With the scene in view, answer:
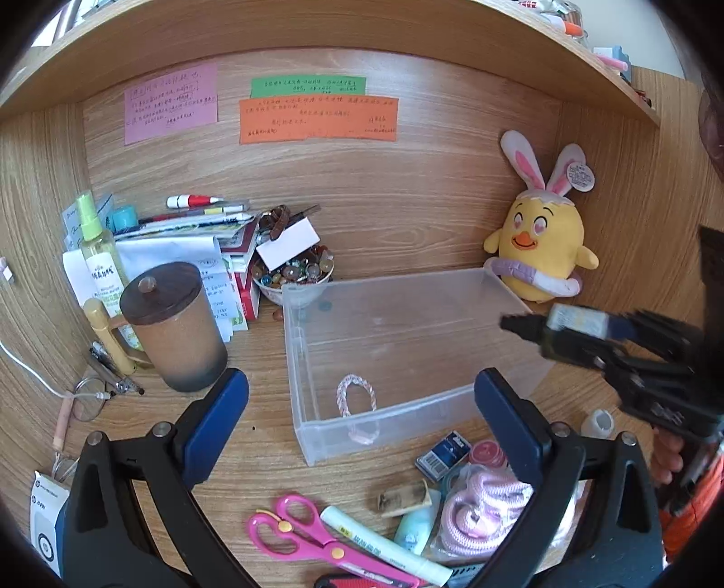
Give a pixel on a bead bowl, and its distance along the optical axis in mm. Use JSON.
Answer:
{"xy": [294, 276], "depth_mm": 329}

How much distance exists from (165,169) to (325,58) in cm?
25.6

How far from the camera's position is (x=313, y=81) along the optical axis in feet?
0.887

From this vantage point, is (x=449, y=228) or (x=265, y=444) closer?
(x=265, y=444)

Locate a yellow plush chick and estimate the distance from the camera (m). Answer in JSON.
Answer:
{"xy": [539, 244], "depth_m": 0.339}

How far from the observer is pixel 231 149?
29.9cm

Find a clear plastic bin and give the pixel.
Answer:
[512, 296]

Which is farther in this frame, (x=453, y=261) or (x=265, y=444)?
(x=453, y=261)

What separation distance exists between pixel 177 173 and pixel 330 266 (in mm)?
256

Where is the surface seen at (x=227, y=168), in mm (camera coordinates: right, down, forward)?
(-178, -164, 312)

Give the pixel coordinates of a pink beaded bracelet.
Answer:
(356, 394)

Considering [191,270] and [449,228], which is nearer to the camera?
[191,270]

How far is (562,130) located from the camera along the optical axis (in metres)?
0.340

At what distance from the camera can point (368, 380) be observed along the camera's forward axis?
0.280 m

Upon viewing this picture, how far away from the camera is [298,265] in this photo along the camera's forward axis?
344 millimetres

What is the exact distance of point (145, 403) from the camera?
0.715 feet

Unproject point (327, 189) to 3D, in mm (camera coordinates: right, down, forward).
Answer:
(-47, -142, 365)

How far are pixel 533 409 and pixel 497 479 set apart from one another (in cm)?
13.5

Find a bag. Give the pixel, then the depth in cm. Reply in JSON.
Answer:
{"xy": [480, 511], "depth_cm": 13.4}

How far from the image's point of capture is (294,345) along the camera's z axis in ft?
0.730

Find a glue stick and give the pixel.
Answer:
(385, 547)

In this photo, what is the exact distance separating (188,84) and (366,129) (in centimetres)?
25.3

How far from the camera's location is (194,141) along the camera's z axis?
0.906 feet
